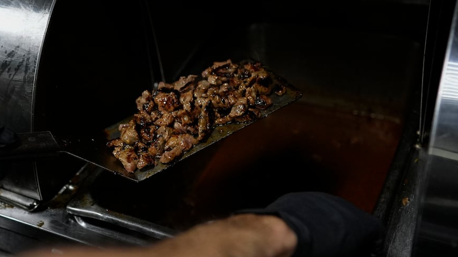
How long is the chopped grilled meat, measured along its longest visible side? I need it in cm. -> 18.3
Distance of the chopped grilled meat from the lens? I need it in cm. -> 69.2
